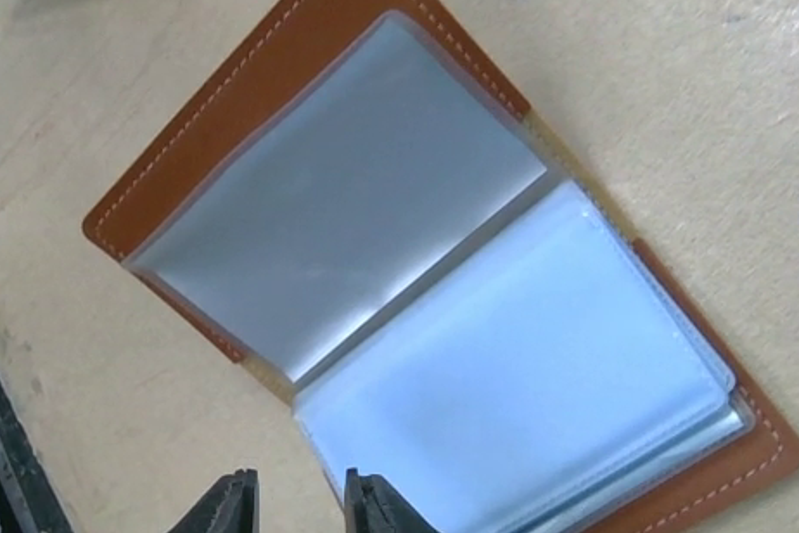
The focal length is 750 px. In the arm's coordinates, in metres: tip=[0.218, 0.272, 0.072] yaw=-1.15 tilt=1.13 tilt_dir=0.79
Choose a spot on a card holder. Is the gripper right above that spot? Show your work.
Card holder: pixel (343, 203)
Going straight down, the gripper lands at: (434, 454)
Error right in the picture ~ -0.014 m
Error up in the picture ~ 0.064 m
Picture right, in the arm's axes = (cos(yaw), sin(yaw)) = (cos(-1.15), sin(-1.15)) = (0.408, -0.913)
Picture up, in the arm's axes = (-sin(yaw), cos(yaw)) = (0.913, 0.408)
Move = error right * picture right + error up * picture up = -0.014 * (0.408, -0.913) + 0.064 * (0.913, 0.408) = (0.053, 0.039) m
New position = tip + move = (0.218, 0.272) + (0.053, 0.039) = (0.271, 0.311) m
Length of the move = sqrt(0.053**2 + 0.039**2) = 0.066 m
Lined up (within 0.02 m)? 0.066 >= 0.02, so no
